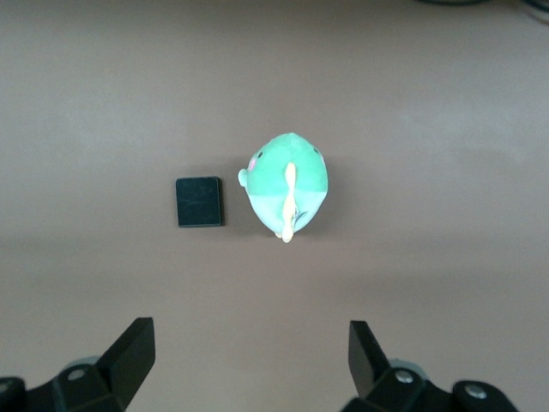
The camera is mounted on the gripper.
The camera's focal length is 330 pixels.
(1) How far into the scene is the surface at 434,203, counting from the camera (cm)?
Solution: about 57.7 cm
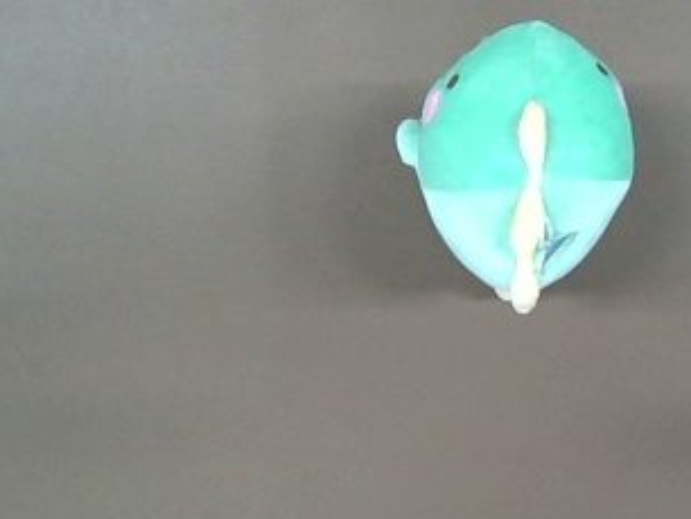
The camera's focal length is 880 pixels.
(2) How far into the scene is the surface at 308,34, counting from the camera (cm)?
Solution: about 56.7 cm
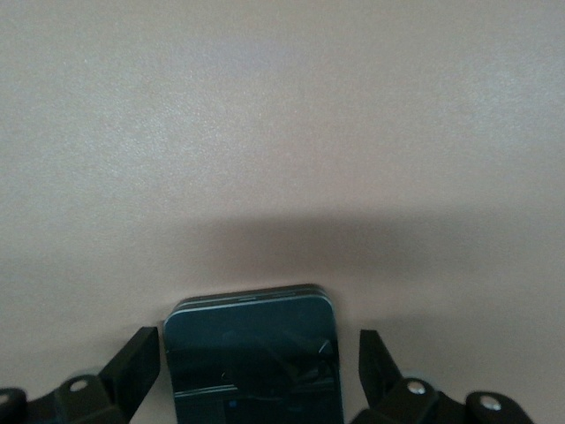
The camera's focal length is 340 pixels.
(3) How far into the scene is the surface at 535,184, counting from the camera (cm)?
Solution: about 16.1 cm
